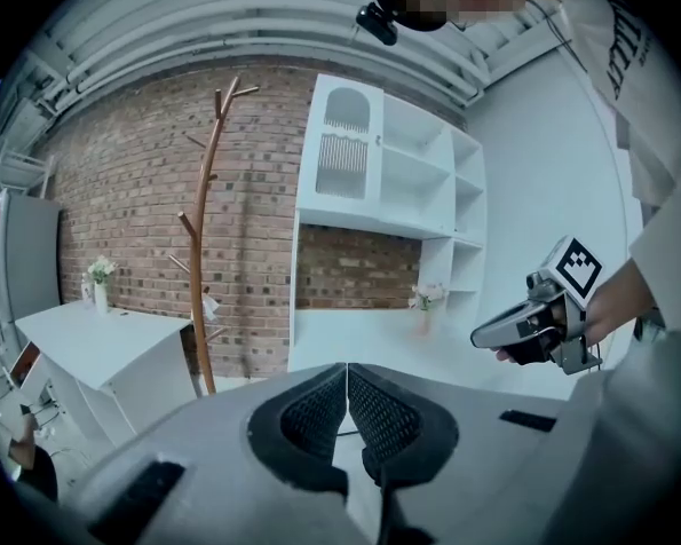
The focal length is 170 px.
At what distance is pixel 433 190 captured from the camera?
0.831 meters

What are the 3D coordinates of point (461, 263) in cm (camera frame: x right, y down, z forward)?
(74.6, -6.0, 93.8)

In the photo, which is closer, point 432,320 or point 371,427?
point 371,427

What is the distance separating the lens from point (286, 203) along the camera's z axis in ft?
2.740

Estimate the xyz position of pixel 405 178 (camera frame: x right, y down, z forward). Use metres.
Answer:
(0.342, -0.506, 0.829)

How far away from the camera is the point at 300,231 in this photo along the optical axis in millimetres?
861

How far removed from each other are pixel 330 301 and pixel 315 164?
660 mm

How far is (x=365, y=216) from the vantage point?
602mm

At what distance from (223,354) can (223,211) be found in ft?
2.537

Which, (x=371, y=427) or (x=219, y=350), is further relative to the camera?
(x=219, y=350)

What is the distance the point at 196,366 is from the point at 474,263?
1.743m

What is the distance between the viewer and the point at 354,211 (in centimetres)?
58.4

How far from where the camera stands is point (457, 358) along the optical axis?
55.3 centimetres

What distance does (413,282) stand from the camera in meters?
1.054

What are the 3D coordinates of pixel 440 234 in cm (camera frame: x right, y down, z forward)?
(45.4, -18.0, 72.1)

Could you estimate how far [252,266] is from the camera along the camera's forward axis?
2.700 feet

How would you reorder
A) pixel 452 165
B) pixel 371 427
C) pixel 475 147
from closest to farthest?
pixel 371 427 < pixel 452 165 < pixel 475 147

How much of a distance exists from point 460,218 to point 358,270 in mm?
730

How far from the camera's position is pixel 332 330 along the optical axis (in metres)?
0.793

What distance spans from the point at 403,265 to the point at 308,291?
585mm

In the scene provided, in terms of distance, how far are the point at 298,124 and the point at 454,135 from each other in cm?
88.0

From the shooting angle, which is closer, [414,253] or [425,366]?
[425,366]

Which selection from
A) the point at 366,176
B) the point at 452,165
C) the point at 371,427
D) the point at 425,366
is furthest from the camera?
the point at 452,165
